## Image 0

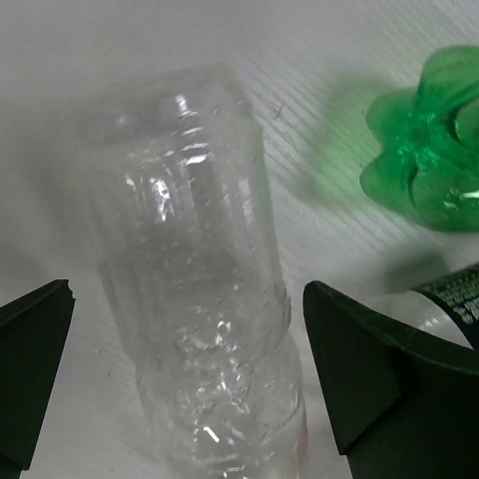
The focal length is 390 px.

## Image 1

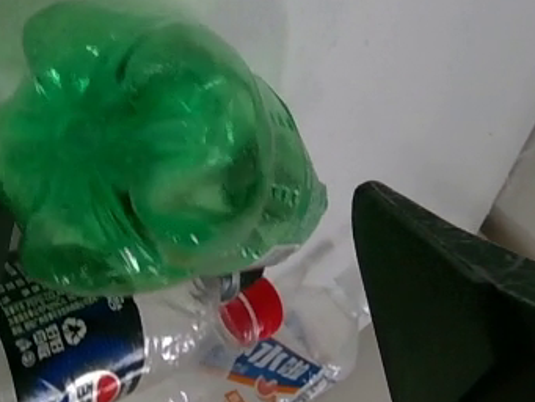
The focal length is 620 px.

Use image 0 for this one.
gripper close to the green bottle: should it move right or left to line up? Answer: Right
